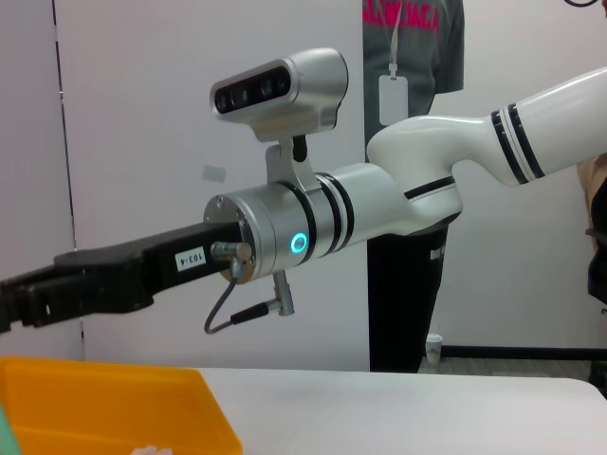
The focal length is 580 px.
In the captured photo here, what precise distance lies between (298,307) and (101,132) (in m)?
0.35

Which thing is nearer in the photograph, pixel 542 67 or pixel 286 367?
pixel 286 367

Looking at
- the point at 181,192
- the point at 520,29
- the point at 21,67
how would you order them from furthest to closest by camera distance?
the point at 520,29, the point at 181,192, the point at 21,67

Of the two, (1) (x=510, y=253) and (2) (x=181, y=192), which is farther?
(1) (x=510, y=253)

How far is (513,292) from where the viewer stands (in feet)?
8.29

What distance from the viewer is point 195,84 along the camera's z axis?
752 millimetres

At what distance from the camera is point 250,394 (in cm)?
68.5

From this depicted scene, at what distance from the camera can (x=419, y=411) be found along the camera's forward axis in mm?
625

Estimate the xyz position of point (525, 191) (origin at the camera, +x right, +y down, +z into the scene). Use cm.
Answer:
(95.7, -15.9, 243.6)

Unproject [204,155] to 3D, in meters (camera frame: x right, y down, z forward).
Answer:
(-0.123, -0.098, 0.765)

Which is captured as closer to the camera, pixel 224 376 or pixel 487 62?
pixel 224 376

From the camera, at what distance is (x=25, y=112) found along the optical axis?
0.68 meters

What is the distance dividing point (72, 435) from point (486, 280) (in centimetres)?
228.8

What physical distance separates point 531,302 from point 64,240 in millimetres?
2223

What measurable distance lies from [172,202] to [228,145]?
0.11m

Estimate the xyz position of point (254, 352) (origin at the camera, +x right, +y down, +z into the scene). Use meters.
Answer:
(-0.059, 0.169, 0.799)

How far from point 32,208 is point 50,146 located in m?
0.10

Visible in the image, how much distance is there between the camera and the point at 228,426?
444mm

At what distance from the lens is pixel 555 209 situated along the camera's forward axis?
2437 millimetres

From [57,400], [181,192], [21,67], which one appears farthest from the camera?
[181,192]

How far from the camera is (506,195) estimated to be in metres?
2.45

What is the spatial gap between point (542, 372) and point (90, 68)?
7.839 feet

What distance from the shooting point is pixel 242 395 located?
0.68 m
